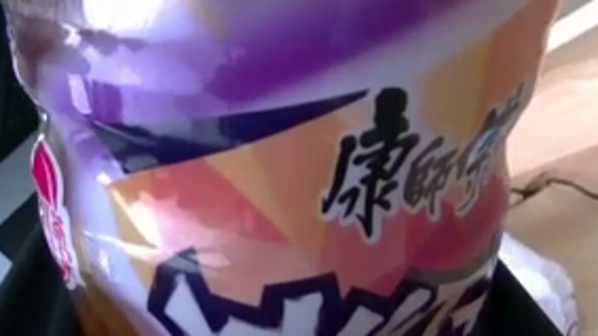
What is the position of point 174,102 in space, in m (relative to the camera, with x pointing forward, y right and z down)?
(0.065, -0.012, -0.006)

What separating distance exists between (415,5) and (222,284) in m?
0.034

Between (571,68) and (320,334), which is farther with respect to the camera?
(571,68)

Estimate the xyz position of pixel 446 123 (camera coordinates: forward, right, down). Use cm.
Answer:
(7.1, 1.4, -0.4)

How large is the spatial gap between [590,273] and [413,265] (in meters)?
0.605

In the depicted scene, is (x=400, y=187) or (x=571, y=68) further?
(x=571, y=68)

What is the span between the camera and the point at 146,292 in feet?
0.245

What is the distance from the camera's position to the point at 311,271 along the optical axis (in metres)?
0.073

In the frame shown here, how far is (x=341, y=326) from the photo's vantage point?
7.8cm

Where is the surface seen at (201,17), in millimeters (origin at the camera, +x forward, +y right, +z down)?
(62, -9, -13)

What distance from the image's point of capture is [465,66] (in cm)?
6.9

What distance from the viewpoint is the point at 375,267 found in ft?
0.247

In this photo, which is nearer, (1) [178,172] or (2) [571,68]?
(1) [178,172]

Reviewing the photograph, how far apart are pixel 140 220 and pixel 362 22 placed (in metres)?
0.030

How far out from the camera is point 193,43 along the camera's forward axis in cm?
6.2

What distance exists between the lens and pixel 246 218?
7.0 centimetres

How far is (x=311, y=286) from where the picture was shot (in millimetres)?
74

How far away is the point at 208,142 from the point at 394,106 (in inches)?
0.71

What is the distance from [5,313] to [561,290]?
568 millimetres

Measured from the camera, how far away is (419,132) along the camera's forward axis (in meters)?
0.070
